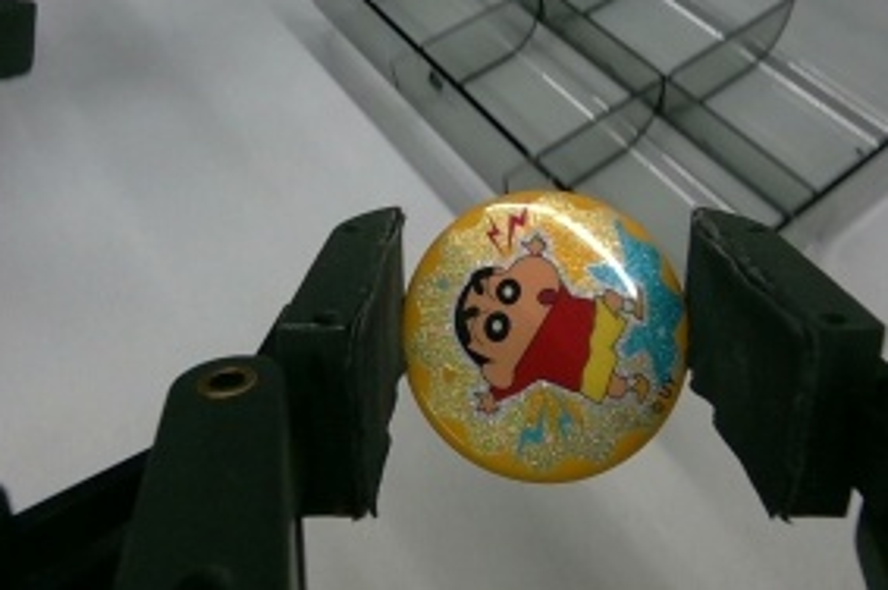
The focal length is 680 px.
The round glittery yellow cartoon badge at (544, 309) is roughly 36 mm across.
